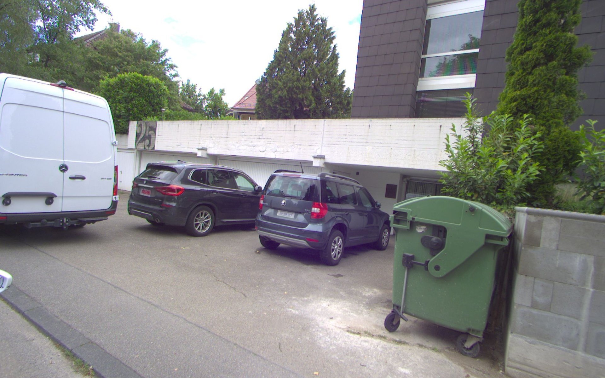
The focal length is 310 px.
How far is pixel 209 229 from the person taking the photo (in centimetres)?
737

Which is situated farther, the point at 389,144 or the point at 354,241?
the point at 389,144

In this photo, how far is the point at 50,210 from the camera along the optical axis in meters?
5.11

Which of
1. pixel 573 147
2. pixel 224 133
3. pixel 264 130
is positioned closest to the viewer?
pixel 573 147

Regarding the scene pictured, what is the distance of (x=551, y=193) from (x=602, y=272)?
2.10 meters

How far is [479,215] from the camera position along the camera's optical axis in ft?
9.04

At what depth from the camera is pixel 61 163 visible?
5.16 metres

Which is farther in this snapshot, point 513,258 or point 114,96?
point 114,96

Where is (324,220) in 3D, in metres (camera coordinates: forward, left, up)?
(5.50, -0.36, -0.38)

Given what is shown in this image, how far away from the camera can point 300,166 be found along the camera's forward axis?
10994mm

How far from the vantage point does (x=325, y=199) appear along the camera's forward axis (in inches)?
222

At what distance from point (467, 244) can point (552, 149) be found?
7.89ft

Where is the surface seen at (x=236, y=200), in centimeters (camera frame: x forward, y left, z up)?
(798, 174, -8)

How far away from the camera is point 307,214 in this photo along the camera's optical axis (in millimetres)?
5578

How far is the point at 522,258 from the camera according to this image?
2.73 m

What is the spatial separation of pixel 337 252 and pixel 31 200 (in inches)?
201

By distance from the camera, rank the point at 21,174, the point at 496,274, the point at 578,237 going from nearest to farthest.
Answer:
the point at 578,237 < the point at 496,274 < the point at 21,174

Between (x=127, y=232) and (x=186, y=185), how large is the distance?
5.45ft

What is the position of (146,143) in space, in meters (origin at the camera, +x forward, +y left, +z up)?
(14.69, 7.44, 2.44)

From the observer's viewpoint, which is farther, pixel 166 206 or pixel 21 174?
pixel 166 206

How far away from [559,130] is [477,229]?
252 cm

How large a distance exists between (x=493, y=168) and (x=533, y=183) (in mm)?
482

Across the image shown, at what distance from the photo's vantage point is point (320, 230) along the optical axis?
5.50m
